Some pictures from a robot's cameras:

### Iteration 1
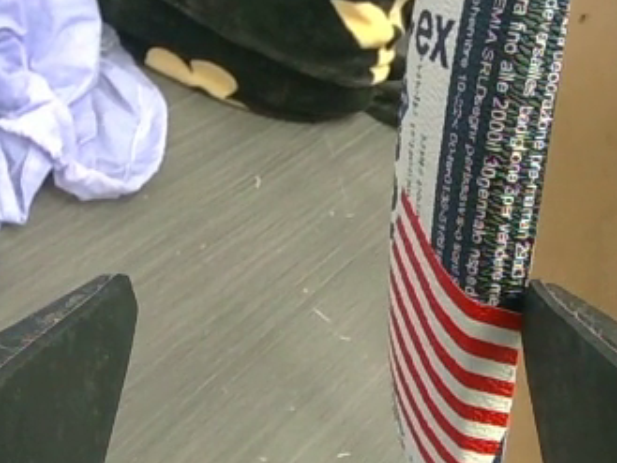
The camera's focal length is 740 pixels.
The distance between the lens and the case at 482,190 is 0.138m.

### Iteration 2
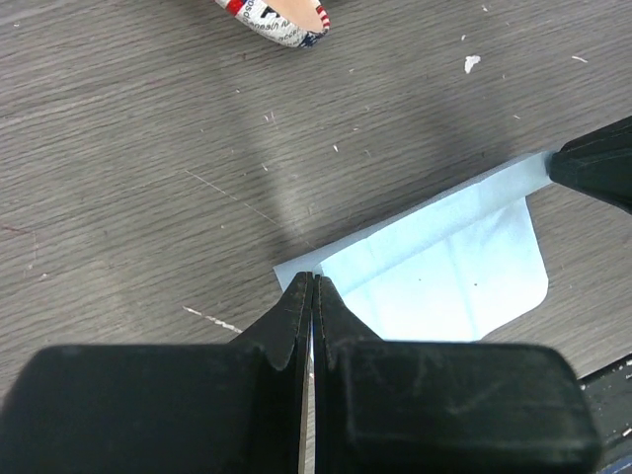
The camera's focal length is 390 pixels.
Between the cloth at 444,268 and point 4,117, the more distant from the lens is the cloth at 444,268.
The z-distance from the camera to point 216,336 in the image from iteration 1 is 0.562m.

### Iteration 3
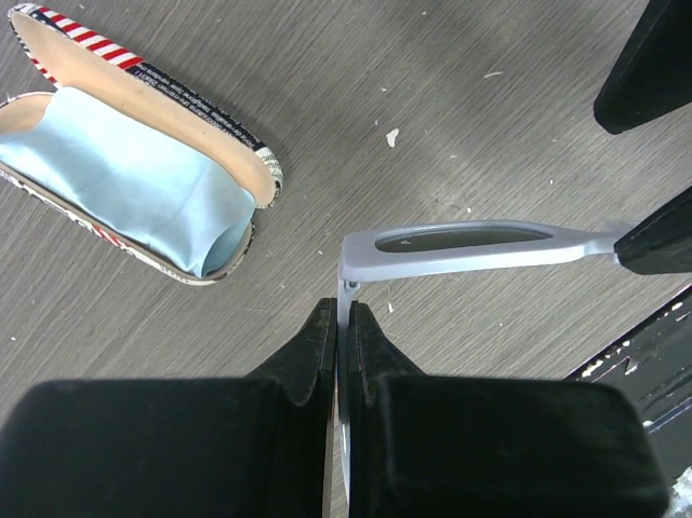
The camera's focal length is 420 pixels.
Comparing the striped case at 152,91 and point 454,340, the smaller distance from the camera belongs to the striped case at 152,91.
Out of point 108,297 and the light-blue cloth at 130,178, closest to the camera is the light-blue cloth at 130,178.
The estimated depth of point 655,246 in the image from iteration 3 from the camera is 0.088m.
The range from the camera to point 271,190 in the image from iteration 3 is 0.231m.

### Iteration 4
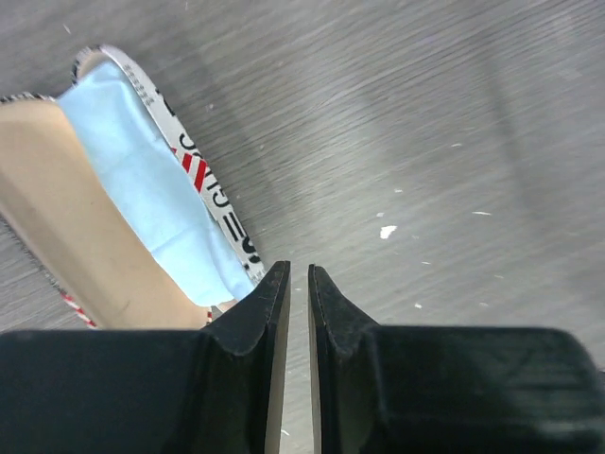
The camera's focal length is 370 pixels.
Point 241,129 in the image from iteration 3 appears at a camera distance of 0.206m.

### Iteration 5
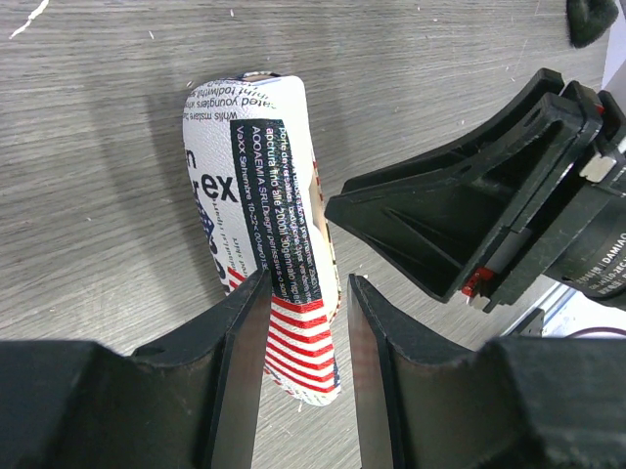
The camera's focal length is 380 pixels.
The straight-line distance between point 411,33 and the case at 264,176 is 0.206m.

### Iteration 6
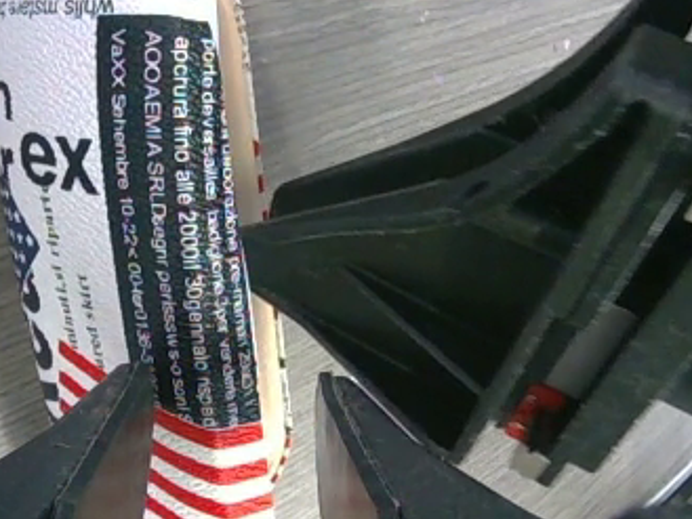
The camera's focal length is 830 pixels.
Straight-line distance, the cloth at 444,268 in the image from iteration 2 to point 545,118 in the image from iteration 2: 0.097m.
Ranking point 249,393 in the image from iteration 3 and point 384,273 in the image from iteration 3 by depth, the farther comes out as point 384,273 in the image from iteration 3.
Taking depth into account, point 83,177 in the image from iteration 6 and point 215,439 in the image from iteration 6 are 0.053m apart.
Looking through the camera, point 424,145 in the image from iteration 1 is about 0.148m away.
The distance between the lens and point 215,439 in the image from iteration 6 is 0.148m.
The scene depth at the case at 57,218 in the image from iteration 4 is 0.189m.
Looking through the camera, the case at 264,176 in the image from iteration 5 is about 0.134m away.
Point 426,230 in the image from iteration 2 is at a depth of 0.155m.
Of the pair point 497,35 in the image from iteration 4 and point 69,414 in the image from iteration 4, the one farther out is point 497,35 in the image from iteration 4.
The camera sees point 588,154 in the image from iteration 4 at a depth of 0.237m.
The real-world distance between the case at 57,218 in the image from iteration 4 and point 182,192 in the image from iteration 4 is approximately 0.068m.
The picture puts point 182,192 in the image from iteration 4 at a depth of 0.184m.
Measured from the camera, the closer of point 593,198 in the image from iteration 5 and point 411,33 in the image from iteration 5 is point 593,198 in the image from iteration 5.
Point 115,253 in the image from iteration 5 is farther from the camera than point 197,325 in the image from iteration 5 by 0.088m.
